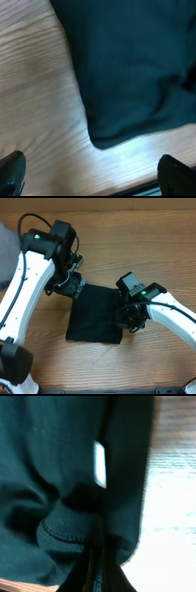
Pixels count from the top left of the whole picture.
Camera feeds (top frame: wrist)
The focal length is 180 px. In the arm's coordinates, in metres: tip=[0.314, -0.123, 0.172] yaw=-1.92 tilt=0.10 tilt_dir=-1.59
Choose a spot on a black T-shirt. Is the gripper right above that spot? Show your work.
Black T-shirt: pixel (137, 70)
Where the gripper would land: (81, 75)
Offset right in the image ≈ 0.073 m
Offset up in the image ≈ 0.007 m
Image right, in the arm's axes = (cos(yaw), sin(yaw)) = (cos(-1.92), sin(-1.92)) = (-0.342, -0.940)
Image up, in the arm's axes = (-sin(yaw), cos(yaw)) = (0.940, -0.342)
Move = offset right · image right + offset up · image up = 0.073 · (-0.342, -0.940) + 0.007 · (0.940, -0.342) = (-0.018, -0.071) m
New position = tip + move = (0.314, -0.123) + (-0.018, -0.071) = (0.296, -0.194) m
Distance to move = √((-0.018)² + (-0.071)²) = 0.073 m
Lined up (within 0.02 m)? 0.073 ≥ 0.02, so no
